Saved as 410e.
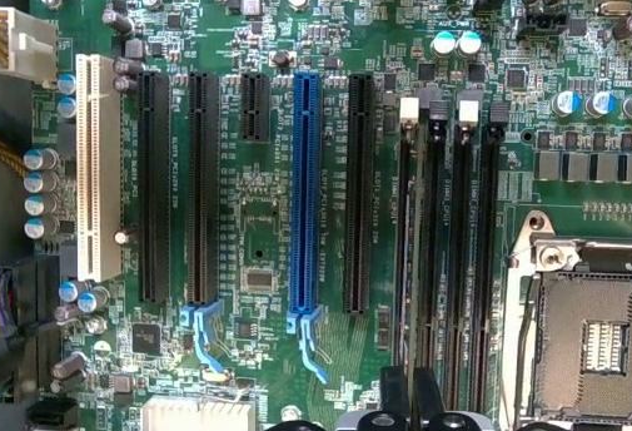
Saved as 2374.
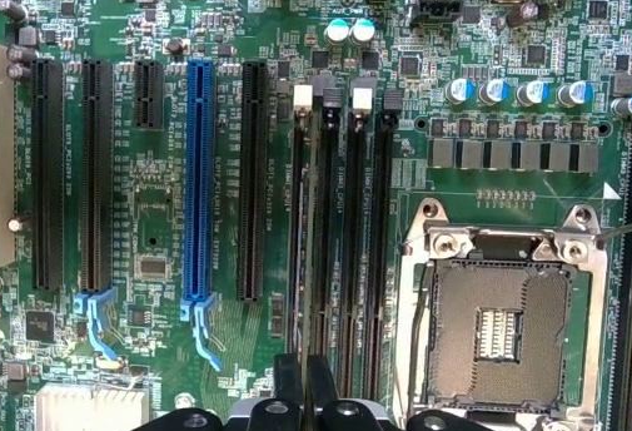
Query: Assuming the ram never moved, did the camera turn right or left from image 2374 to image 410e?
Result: left
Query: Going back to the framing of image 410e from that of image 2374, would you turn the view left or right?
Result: left
